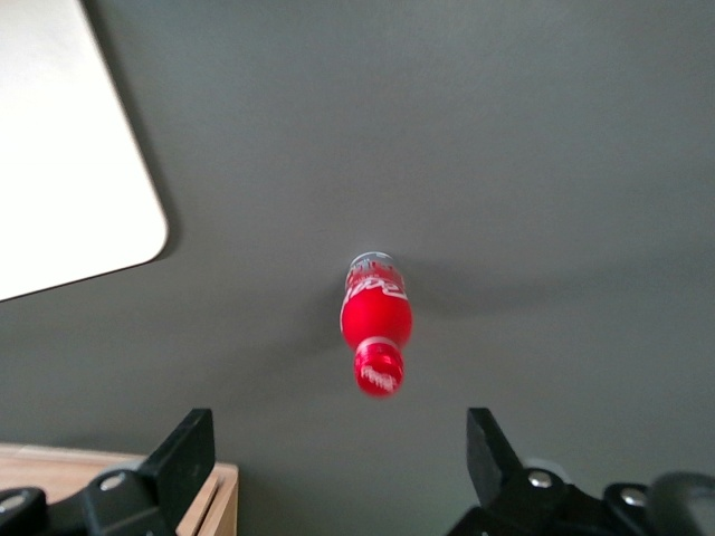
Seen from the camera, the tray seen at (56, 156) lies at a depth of 37.3 cm.
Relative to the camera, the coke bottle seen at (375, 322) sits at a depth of 25.2 cm.
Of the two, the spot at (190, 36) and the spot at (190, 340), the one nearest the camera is the spot at (190, 36).
